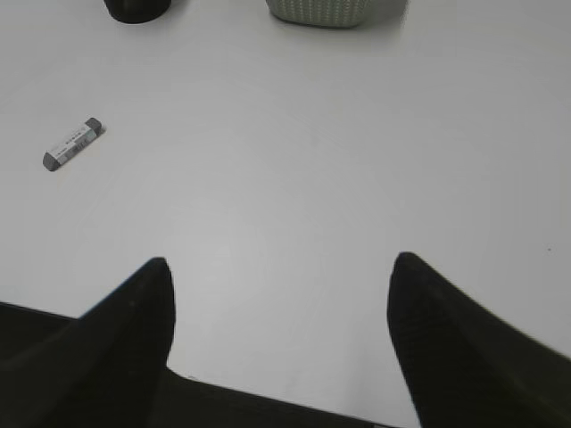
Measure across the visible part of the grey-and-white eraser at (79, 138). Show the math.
Real size ≈ 6.5 cm
Edges: (44, 166), (100, 123)
Size in the image = √((100 - 44)² + (166 - 123)²) = 71 px
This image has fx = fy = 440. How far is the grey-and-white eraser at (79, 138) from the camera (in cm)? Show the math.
Depth = focal length · real size / size in the image = 440 · 6.5 / 71 = 40.3 cm
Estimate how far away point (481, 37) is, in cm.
48.6
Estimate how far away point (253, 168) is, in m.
0.410
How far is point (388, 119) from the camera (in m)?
0.433
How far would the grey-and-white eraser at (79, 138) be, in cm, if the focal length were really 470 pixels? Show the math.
Depth = focal length · real size / size in the image = 470 · 6.5 / 71 = 43.0 cm
